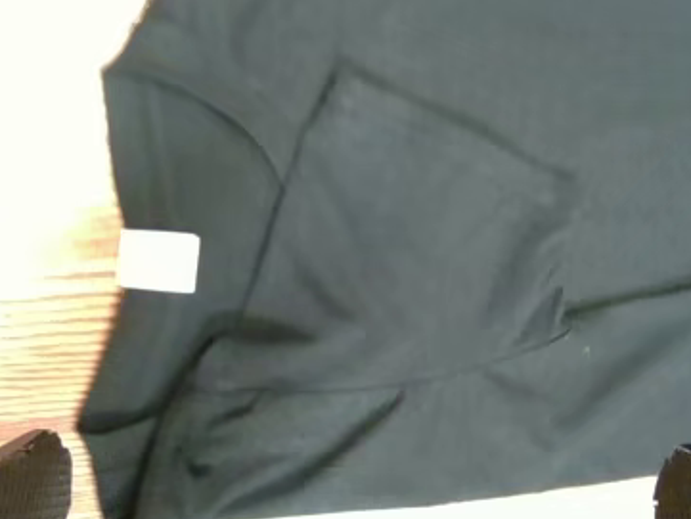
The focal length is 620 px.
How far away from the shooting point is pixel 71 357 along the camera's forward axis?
0.30m

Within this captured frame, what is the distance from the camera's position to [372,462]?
12.89 inches

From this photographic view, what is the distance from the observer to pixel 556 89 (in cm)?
33.2

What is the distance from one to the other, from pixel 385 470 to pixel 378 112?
187 millimetres

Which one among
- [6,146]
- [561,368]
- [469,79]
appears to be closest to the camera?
[6,146]

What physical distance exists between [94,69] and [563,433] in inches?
12.19

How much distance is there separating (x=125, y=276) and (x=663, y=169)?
0.978 ft

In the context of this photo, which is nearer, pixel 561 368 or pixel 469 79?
pixel 469 79

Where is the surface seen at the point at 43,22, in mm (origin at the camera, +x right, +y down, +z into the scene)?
(-138, -108, 284)

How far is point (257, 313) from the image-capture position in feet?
1.03

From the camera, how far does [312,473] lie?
1.062ft

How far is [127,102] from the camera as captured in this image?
295 mm

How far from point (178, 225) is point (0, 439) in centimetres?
13.2

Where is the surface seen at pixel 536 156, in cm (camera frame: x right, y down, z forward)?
(10.4, -5.6, 33.4)

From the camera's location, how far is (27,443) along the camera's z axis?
8.8 centimetres

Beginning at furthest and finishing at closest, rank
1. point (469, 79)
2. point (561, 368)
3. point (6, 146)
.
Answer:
1. point (561, 368)
2. point (469, 79)
3. point (6, 146)

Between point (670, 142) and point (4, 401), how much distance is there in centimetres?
37.7

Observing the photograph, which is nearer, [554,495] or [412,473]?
[412,473]

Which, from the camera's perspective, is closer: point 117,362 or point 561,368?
point 117,362

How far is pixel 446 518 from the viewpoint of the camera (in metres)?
0.35

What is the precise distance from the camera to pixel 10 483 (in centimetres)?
8.3

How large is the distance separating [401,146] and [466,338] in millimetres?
108

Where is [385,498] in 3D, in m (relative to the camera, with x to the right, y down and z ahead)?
(0.022, 0.126, 0.330)
